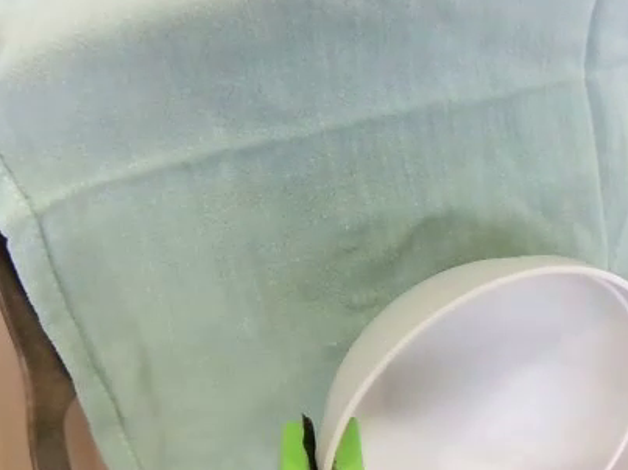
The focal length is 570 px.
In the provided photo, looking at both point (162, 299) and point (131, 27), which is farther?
point (162, 299)

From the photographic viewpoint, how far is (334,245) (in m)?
0.175

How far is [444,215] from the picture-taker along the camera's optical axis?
0.178m

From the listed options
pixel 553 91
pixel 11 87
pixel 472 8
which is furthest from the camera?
pixel 553 91

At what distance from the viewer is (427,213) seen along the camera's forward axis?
17.7 centimetres

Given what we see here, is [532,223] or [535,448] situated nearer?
[535,448]

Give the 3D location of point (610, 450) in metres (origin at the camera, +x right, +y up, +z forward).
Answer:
(0.094, -0.069, 0.155)

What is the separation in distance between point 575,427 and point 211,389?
119 millimetres

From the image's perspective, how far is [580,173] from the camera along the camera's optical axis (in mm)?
183

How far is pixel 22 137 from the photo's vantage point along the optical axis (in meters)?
0.137

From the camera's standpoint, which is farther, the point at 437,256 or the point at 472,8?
the point at 437,256

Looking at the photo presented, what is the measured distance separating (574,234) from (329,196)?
90 millimetres

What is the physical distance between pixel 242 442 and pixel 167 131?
10.6 cm

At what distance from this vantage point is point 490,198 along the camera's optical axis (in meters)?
0.180

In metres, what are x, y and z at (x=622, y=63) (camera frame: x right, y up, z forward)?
(0.108, 0.063, 0.174)

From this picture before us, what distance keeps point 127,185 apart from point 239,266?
0.042m

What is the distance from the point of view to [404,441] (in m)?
0.160

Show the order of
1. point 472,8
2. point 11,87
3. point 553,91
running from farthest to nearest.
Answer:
point 553,91, point 472,8, point 11,87

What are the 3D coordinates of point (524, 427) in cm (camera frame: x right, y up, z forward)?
(6.6, -6.1, 16.3)

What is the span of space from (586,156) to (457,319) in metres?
0.082

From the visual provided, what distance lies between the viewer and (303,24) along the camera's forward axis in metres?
0.145

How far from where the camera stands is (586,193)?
0.185 meters

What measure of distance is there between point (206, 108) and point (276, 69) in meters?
0.022
